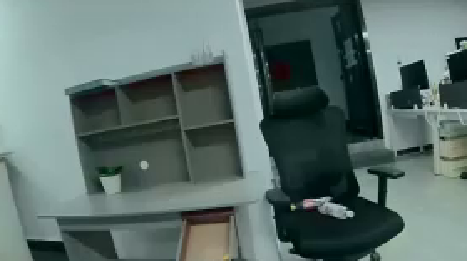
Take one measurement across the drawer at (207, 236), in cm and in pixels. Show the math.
Physical size ≈ 20.6 cm
Endpoints: (181, 240), (235, 233)
Size in pixels = √((235 − 181)² + (240 − 233)²) = 54 px
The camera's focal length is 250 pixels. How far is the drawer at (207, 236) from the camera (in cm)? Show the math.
Distance = focal length × physical size / size in pixels = 250 × 20.6 / 54 = 95.4 cm
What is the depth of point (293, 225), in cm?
117.0
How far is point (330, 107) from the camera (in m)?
1.492
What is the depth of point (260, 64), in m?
3.937
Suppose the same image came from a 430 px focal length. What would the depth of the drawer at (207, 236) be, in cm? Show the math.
Distance = focal length × physical size / size in pixels = 430 × 20.6 / 54 = 164.0 cm
